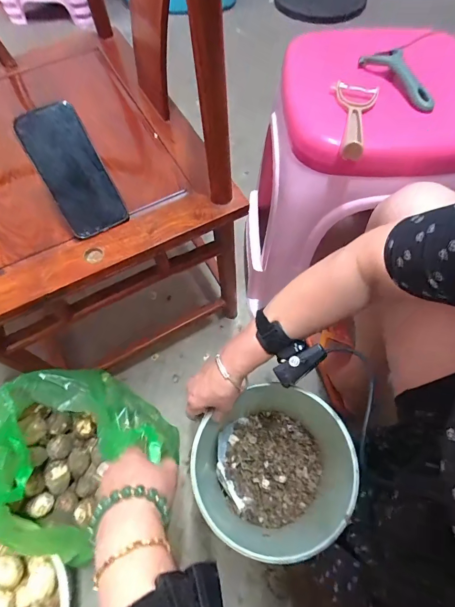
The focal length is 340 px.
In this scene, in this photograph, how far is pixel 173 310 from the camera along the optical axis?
0.867 metres

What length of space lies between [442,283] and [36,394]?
0.567 m

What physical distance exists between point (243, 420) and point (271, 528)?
0.185 metres

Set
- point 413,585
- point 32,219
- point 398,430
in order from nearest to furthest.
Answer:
point 413,585
point 398,430
point 32,219

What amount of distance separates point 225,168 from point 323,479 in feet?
1.746

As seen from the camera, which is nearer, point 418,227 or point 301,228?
point 418,227

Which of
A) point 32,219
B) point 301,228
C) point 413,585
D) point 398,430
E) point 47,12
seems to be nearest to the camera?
point 413,585

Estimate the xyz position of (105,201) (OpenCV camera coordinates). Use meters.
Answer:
(-0.163, -0.137, 0.465)

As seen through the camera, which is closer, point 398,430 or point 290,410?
point 398,430

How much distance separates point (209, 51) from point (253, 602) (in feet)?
2.753

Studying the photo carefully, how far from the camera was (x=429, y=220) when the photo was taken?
309mm

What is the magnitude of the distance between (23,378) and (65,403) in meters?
0.073

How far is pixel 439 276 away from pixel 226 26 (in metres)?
1.483

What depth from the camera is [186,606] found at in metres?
0.237

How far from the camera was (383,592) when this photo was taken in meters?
0.328

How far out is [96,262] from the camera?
468mm

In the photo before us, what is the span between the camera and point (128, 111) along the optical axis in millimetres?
589

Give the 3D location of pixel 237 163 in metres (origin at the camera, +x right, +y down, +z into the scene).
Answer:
(0.031, -0.411, 1.010)

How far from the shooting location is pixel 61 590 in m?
0.551

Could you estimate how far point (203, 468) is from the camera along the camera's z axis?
630mm

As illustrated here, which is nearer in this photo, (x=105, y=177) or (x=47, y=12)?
(x=105, y=177)

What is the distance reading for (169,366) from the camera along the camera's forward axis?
80.3 cm

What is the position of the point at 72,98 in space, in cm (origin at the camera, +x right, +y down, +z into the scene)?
(-28.0, -37.1, 63.3)
